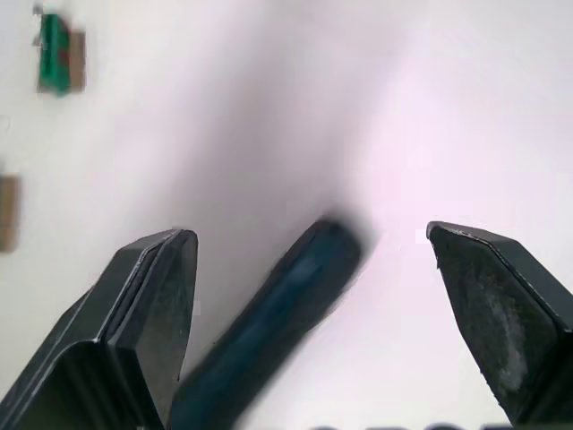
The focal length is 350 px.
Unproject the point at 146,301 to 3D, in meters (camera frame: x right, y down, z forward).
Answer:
(-0.026, 0.017, 0.064)

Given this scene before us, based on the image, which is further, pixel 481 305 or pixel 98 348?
pixel 481 305

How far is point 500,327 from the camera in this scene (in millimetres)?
71

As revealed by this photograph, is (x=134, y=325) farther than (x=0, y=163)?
No

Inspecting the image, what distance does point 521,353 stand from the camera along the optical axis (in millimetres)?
65

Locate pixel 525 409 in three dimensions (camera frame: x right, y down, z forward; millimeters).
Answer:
(45, 38, 65)

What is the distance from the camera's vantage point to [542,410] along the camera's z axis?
0.06 metres

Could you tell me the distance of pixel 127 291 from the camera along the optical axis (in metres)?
0.06

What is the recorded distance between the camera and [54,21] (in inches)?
8.35

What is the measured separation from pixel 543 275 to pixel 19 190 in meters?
0.26

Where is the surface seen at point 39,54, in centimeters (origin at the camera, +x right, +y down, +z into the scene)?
(-16.0, -10.2, 22.5)

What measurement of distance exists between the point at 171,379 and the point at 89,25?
0.25m

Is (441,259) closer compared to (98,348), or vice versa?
(98,348)

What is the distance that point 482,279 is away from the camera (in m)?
0.08

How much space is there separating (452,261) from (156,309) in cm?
7.2

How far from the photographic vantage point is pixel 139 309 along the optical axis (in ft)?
0.20

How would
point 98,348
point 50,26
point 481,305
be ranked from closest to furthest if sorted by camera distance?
point 98,348, point 481,305, point 50,26

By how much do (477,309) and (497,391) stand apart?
0.02 metres

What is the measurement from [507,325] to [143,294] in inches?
2.78

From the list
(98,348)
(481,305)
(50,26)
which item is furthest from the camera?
(50,26)

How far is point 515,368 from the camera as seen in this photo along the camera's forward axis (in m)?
0.07

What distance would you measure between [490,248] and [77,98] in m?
0.25

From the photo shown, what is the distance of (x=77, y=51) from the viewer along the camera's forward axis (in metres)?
0.23
